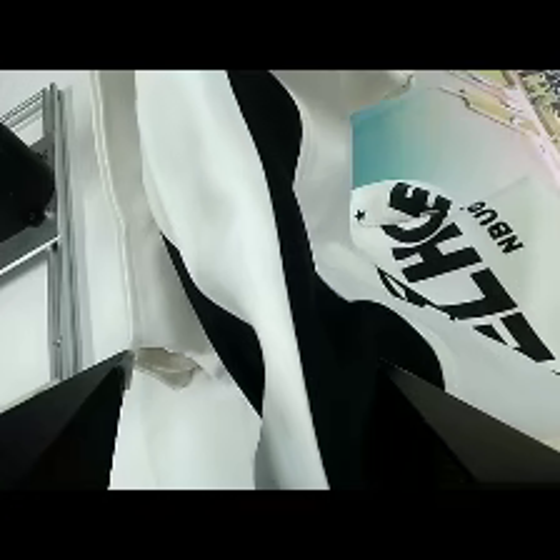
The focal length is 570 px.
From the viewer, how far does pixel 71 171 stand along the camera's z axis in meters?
0.69

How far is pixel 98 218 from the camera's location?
61.2 centimetres

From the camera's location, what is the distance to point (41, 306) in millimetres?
574

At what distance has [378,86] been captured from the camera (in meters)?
0.44

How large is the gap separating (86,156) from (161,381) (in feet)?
1.21

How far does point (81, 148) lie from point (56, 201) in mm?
105

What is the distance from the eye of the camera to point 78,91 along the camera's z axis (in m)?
0.78

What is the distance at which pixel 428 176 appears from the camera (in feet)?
1.29

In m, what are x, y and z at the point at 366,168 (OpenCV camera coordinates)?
(0.089, -0.104, 0.417)

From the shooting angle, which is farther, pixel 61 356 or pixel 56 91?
pixel 56 91

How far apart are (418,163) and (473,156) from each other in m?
0.04

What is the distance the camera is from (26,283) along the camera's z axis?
607mm

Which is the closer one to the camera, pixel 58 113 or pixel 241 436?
pixel 241 436

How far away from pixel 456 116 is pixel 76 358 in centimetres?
36.3

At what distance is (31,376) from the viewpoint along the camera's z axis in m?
0.52

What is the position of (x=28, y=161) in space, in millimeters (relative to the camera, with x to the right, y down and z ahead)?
(-228, -159, 610)

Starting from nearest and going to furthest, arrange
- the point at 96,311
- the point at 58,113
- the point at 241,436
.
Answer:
the point at 241,436 < the point at 96,311 < the point at 58,113

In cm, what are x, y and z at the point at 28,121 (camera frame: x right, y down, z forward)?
(-29.6, -26.2, 79.3)

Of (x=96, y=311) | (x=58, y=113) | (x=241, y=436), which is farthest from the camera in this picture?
(x=58, y=113)

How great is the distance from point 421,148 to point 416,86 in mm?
58

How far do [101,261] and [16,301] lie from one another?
0.350ft

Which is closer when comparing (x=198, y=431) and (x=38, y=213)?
(x=198, y=431)

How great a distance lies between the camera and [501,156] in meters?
0.38
